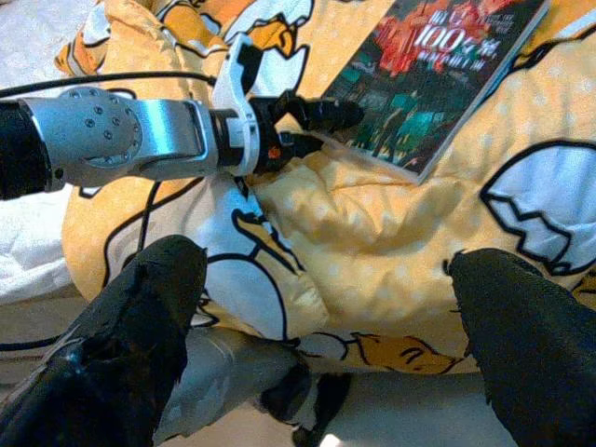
(1) distance camera pixel (67, 168)
A) 35.8 centimeters B) 23.4 centimeters C) 54.8 centimeters
Solution: B
(2) Quick sanity check: pixel (421, 65) more than 18 centimeters out from the camera?
A) Yes B) No
Solution: A
(3) Depth estimate for pixel (517, 41), please.
A) 14.7 centimeters B) 31.0 centimeters C) 7.0 centimeters
Solution: B
(4) pixel (276, 219) or pixel (331, 348) nearer to camera
A) pixel (331, 348) B) pixel (276, 219)
Solution: B
